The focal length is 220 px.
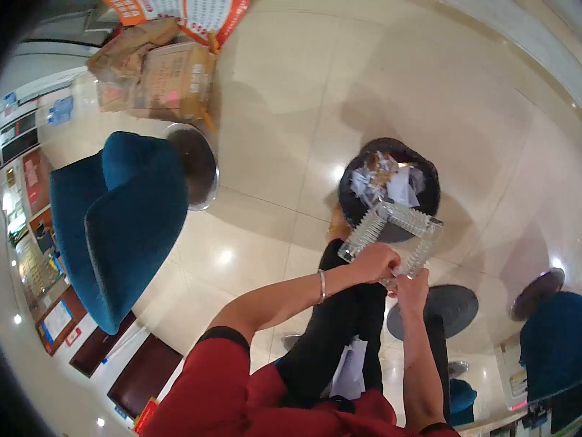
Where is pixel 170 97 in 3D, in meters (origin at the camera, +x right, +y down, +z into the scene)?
(-0.491, -0.465, 0.693)

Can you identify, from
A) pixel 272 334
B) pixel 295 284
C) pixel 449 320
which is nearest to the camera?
pixel 295 284

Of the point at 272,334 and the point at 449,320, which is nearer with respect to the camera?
the point at 449,320

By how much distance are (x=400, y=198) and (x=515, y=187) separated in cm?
55.8

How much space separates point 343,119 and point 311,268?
2.260 feet

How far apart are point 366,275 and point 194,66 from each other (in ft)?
2.855

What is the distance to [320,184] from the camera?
0.848 metres

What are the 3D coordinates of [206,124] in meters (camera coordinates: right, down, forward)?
(-0.386, -0.409, 0.885)

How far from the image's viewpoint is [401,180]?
0.537 metres

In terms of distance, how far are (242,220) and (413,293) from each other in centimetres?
88.2

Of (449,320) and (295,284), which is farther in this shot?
(449,320)

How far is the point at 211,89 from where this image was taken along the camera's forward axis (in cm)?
78.4

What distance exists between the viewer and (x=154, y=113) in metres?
0.766

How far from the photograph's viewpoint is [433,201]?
1.544ft

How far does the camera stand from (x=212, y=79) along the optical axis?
2.488 feet

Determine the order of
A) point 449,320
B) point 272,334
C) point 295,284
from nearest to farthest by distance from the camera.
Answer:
1. point 295,284
2. point 449,320
3. point 272,334

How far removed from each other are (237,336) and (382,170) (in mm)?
521

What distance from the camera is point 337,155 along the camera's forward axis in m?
0.767

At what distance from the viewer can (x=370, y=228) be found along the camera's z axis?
1.639 ft

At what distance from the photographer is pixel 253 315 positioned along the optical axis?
0.301 meters

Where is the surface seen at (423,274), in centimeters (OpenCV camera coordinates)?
(25.5, 11.3, 37.0)

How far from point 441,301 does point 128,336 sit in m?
4.380
